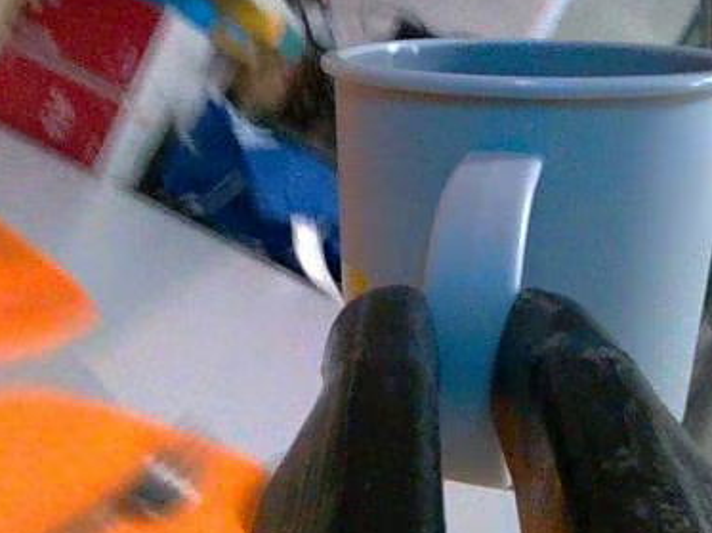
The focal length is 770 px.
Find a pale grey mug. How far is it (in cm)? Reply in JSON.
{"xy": [508, 165], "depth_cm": 10.8}
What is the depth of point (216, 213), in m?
0.915
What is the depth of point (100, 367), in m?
0.415
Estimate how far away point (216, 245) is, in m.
0.809
